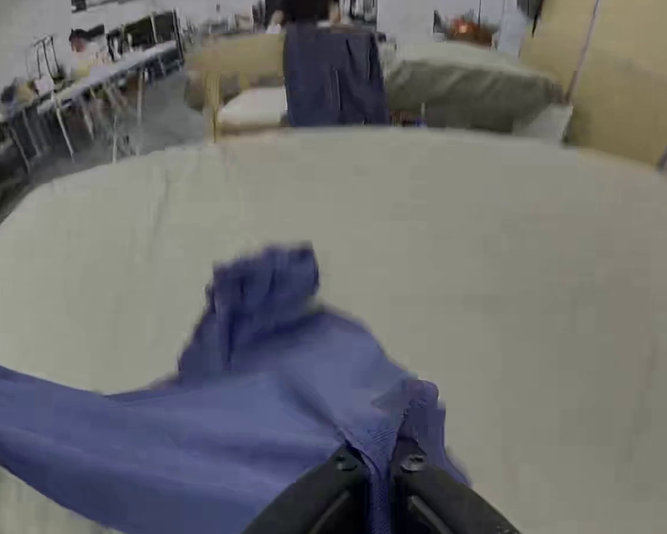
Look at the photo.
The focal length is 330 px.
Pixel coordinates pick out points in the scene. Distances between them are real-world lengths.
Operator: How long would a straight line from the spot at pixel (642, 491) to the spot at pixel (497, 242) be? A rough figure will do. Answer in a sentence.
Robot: As the crow flies, the spot at pixel (642, 491) to the spot at pixel (497, 242) is 35 cm.
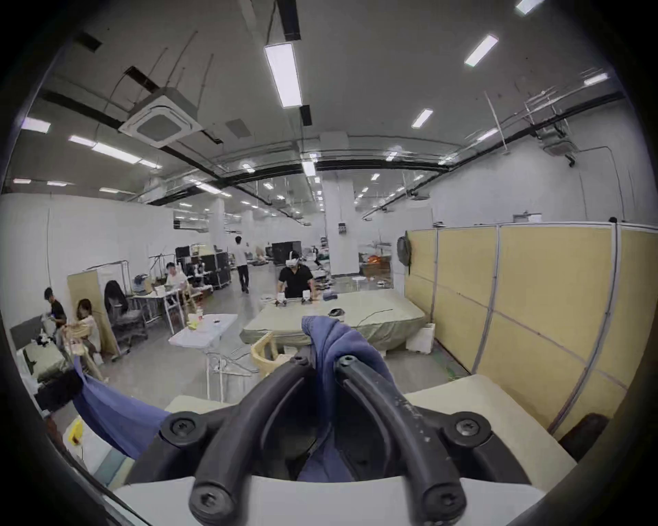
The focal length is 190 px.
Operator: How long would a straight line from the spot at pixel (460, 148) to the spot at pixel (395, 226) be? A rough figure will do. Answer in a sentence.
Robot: As the crow flies, the spot at pixel (460, 148) to the spot at pixel (395, 226) is 670 cm.
